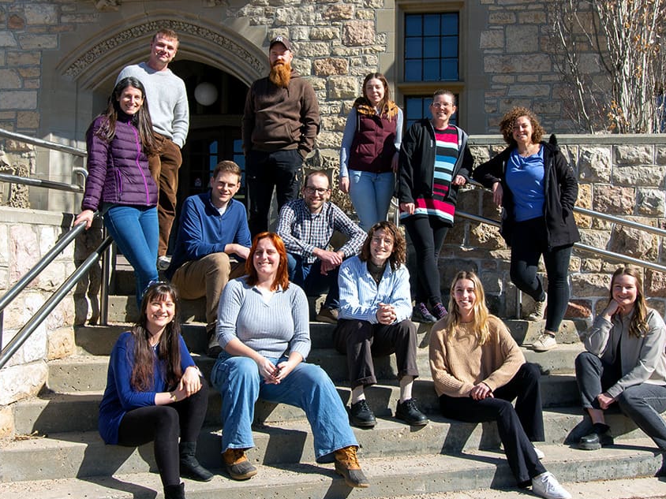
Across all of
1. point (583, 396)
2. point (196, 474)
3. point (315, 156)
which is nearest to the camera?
point (196, 474)

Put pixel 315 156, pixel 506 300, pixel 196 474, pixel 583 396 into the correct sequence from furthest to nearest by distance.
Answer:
pixel 315 156 > pixel 506 300 > pixel 583 396 > pixel 196 474

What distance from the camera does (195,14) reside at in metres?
9.58

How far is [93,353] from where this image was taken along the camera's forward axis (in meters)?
5.57

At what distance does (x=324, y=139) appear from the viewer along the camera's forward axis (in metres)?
9.45

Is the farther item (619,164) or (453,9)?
(453,9)

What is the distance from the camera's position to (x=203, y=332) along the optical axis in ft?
17.9

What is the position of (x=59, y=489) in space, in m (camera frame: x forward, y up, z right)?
(4.18, -1.22, -1.39)

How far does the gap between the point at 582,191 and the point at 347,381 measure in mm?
2646

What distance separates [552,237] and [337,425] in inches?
84.2

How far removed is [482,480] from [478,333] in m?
0.85

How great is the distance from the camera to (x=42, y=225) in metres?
5.24

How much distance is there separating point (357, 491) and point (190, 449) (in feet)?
3.01

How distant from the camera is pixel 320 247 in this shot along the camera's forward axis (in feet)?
19.1

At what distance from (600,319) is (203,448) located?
2590 millimetres

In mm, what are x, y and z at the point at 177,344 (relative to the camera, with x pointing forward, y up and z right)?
(4449, -515, -849)

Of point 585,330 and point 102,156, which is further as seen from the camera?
point 585,330

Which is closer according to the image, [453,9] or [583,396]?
[583,396]

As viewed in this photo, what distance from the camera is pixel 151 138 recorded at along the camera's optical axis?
533 centimetres

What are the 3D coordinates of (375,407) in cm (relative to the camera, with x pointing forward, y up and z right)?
(506, -97, 26)

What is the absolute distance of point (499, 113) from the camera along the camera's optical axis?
923cm

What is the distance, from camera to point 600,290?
21.4 feet

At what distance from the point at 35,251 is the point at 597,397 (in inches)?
142
